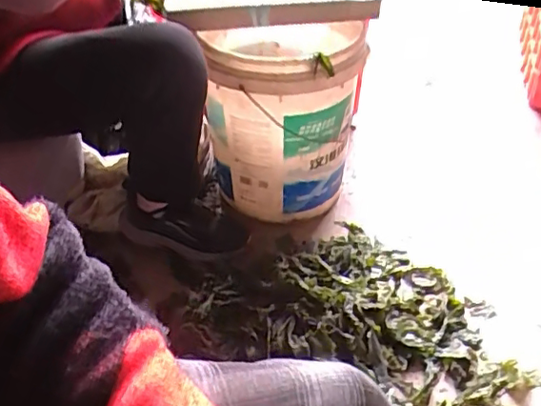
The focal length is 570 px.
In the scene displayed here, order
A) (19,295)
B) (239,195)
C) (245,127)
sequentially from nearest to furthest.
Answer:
(19,295)
(245,127)
(239,195)

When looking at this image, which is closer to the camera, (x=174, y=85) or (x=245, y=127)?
(x=174, y=85)

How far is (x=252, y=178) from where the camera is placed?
1077mm

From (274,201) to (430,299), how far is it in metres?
0.346

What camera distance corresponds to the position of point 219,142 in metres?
1.097

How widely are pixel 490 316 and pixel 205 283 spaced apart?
0.503 meters

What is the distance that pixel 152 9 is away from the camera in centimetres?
100.7

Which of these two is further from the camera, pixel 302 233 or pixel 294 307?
pixel 302 233

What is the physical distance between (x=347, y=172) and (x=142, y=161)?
1.722 ft

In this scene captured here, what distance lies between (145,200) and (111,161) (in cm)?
11.0

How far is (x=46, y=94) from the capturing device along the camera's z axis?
108.0 centimetres

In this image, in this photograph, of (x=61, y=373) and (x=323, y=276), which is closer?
(x=61, y=373)

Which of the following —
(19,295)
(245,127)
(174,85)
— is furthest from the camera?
(245,127)

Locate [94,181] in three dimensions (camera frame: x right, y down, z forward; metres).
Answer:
(-0.336, -0.041, 1.097)

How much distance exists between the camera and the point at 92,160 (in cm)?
107.3

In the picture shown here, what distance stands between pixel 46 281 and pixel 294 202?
85.0cm

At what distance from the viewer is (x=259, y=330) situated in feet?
3.037

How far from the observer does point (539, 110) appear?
1.597 m

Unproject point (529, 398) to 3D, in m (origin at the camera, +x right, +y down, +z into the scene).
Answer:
(0.389, 0.294, 0.862)

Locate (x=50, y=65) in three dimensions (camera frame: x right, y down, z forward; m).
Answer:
(-0.394, -0.247, 1.030)

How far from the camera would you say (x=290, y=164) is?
106.9cm

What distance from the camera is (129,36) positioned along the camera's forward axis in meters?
0.894

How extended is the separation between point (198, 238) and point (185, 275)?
7.5 cm
